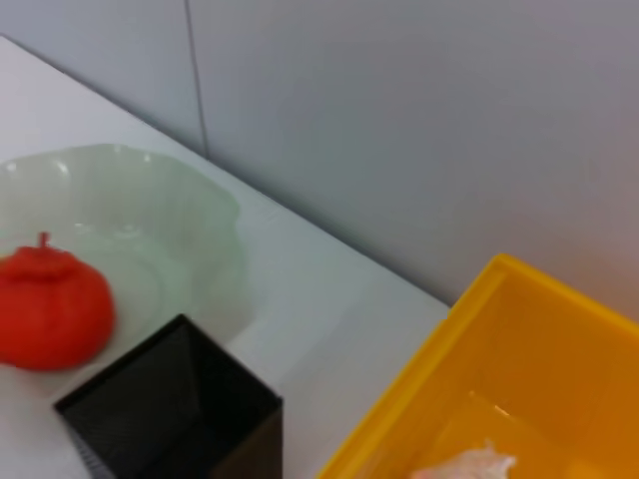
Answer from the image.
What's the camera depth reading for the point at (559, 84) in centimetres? 31.4
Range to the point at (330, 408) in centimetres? 38.6
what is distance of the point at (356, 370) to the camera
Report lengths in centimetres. 40.6
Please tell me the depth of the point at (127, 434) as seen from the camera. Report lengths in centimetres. 31.3
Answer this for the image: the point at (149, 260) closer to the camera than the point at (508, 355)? No.
